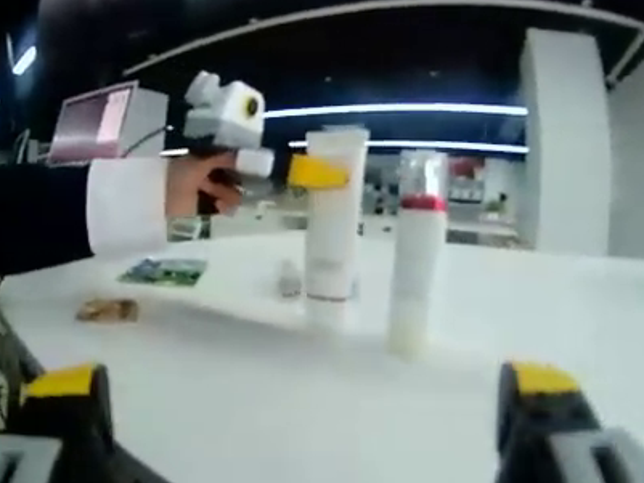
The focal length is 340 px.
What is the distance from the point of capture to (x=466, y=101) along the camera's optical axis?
4495mm

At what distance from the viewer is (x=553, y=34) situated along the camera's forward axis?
2167 millimetres

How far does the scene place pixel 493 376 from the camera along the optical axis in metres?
0.222

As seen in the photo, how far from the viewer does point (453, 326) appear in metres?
0.335

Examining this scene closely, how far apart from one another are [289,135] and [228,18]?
2709 millimetres

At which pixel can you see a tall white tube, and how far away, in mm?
(331, 230), 296 mm

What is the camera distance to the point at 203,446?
140 millimetres

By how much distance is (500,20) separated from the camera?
2381 millimetres

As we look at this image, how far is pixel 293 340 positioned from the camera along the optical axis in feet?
0.948

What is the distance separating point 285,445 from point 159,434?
6.7 centimetres

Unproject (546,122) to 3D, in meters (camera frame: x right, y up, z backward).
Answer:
(2.005, 1.012, -2.355)

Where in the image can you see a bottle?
(413, 254)

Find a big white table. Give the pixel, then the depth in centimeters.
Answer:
[323, 408], 18.9 centimeters

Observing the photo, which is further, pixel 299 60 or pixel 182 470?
pixel 299 60

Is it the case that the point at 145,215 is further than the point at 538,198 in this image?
No

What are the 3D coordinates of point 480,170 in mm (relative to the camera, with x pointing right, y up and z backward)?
(2766, 1189, -5285)

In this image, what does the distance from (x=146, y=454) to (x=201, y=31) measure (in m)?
4.109

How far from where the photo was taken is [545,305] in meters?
0.395

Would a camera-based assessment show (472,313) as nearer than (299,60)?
Yes

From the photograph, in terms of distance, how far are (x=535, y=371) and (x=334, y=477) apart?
0.100 m

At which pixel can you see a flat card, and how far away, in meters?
(164, 271), 0.487 meters
